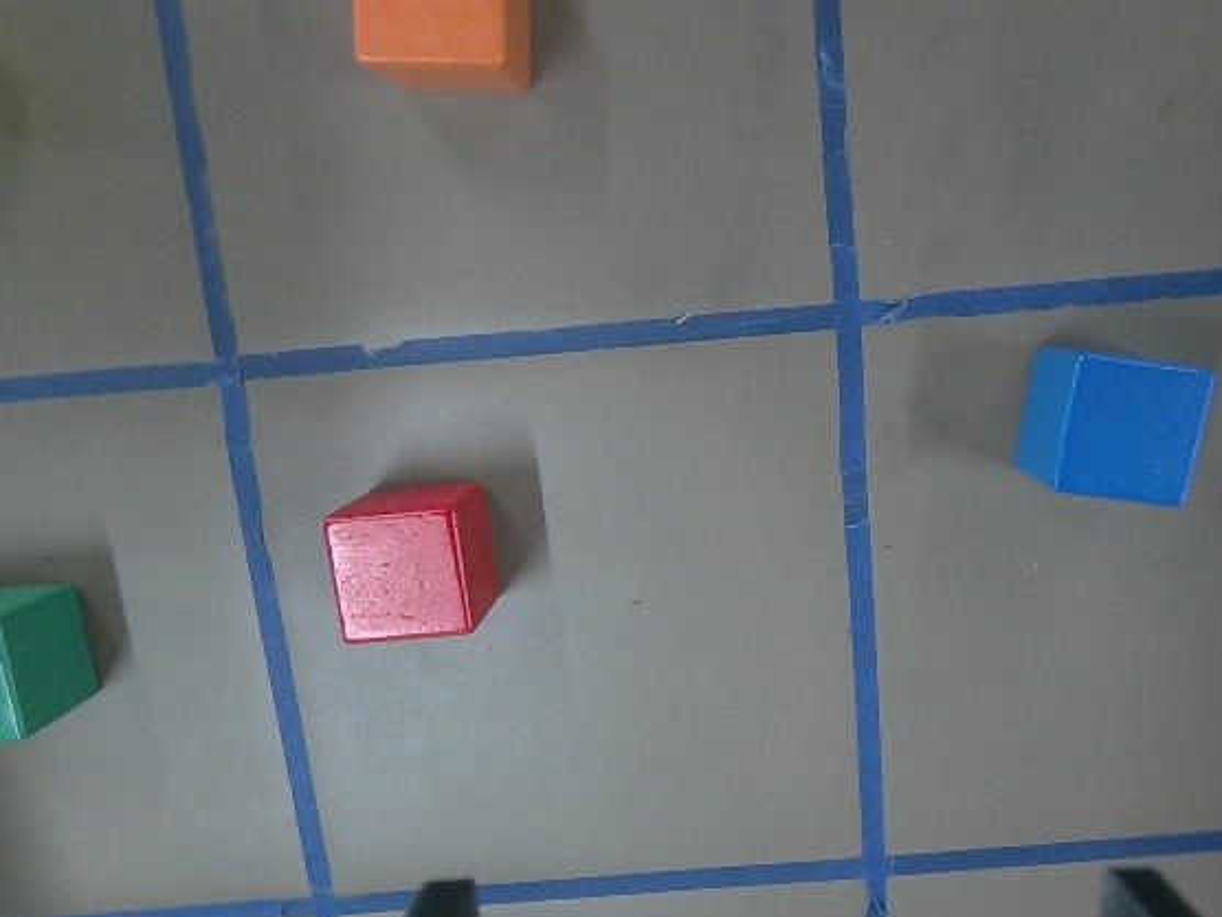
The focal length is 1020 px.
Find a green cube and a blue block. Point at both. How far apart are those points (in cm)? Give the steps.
Green cube: pixel (47, 658), depth ≈ 40.0 cm
Blue block: pixel (1111, 427), depth ≈ 35.3 cm
Offset in the image plane ≈ 40.8 cm
Depth offset = 40.0 − 35.3 = 4.7 cm
Straight-line distance = √(offset in the image plane² + depth offset²) = √(40.8² + 4.7²) = 41.1 cm
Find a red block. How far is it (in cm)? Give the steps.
Position in the image: (412, 548)
Opposite edges: (333, 574), (494, 553)
Size in the image = √((494 − 333)² + (574 − 553)²) = 162 px
Real size ≈ 6.2 cm
Depth = focal length × real size ÷ size in the image = 1020 × 6.2 ÷ 162 = 39.0 cm
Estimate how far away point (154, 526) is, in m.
0.42
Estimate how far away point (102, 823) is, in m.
0.45
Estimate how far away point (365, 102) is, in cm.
37.9
